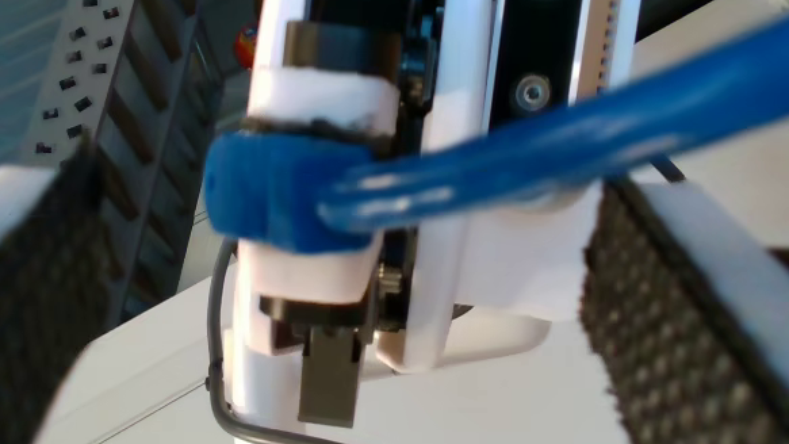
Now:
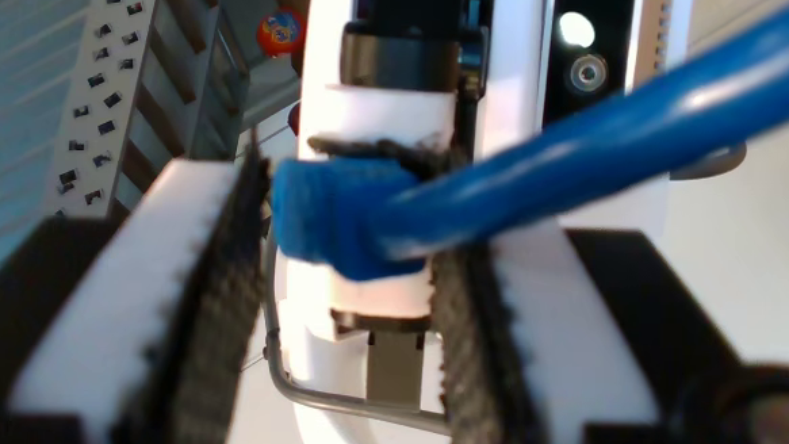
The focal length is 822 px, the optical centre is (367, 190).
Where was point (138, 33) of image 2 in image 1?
[113, 38]
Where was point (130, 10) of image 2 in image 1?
[106, 14]
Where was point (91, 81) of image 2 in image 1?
[62, 84]
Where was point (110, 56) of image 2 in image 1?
[83, 59]
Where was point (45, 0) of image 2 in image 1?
[20, 0]
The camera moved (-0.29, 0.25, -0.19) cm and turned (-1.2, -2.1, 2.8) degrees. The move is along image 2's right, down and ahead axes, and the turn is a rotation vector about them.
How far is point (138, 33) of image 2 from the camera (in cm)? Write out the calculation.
In image 1: (113, 38)
Lens distortion: small
Without the rotation = (113, 38) rotated by (1.2, 2.1, -2.8) degrees = (137, 34)
Parallax in x = 137 - 138 = -1 px, too small to triangulate
Depth by eye ≈ 329.0 cm
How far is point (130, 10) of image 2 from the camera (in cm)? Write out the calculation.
In image 1: (106, 14)
Lens distortion: small
Without the rotation = (106, 14) rotated by (1.2, 2.1, -2.8) degrees = (129, 10)
Parallax in x = 129 - 130 = -1 px, too small to triangulate
Depth by eye ≈ 330.0 cm
